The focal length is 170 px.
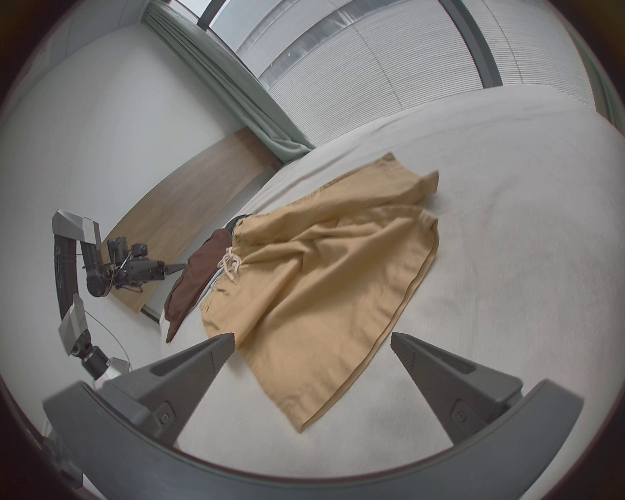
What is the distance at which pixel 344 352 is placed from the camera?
4.97 inches

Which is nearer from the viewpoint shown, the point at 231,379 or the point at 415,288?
the point at 415,288

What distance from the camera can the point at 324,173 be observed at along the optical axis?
514 mm

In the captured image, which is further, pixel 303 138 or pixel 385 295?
pixel 303 138

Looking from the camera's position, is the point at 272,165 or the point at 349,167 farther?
the point at 272,165

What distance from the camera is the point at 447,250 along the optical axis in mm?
128

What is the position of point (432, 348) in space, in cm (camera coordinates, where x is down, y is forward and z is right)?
(4.5, 6.1, 5.6)

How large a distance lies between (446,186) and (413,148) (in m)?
0.193

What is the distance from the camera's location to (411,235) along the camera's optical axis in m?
0.155

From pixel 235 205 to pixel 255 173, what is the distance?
0.318m

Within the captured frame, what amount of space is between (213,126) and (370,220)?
1.435 m

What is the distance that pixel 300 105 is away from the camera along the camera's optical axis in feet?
3.163

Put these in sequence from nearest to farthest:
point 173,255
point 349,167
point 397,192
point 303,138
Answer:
point 397,192 → point 349,167 → point 173,255 → point 303,138

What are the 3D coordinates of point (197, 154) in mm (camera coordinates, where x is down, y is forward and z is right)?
(-657, 906, -778)

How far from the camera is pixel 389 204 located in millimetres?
175

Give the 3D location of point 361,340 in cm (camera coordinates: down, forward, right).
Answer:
(7.4, 12.6, 4.0)

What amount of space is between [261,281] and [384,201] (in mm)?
227

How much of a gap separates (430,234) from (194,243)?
3.583 feet

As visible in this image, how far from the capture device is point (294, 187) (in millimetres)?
588

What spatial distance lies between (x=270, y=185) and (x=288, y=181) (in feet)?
0.960

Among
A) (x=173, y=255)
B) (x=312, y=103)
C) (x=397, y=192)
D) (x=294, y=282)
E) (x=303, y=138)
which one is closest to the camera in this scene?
(x=397, y=192)

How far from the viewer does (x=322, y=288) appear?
176mm

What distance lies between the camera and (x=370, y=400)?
0.090m
